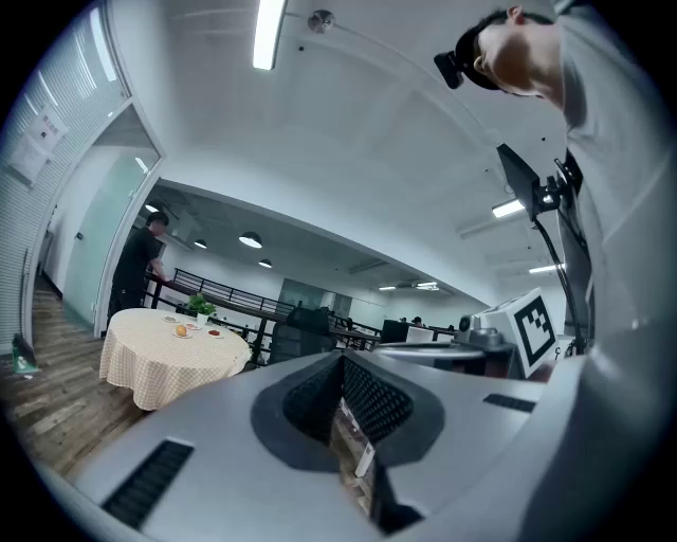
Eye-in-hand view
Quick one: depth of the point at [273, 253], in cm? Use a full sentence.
The camera sees the point at [273, 253] at a depth of 616.1 centimeters.

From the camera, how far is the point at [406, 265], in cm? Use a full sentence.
In camera coordinates, the point at [406, 265] has a depth of 239.1 centimeters.

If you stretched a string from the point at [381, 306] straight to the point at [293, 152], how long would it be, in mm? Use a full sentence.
The actual distance between the point at [381, 306] and the point at [293, 152] is close to 6864 millimeters.

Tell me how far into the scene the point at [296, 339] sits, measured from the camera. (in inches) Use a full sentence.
The distance between the lens and the point at [296, 339] is 46.2 inches.

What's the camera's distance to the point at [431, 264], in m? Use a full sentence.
The camera is separated from the point at [431, 264] by 2.611 meters.

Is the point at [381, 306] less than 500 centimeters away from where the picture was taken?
no

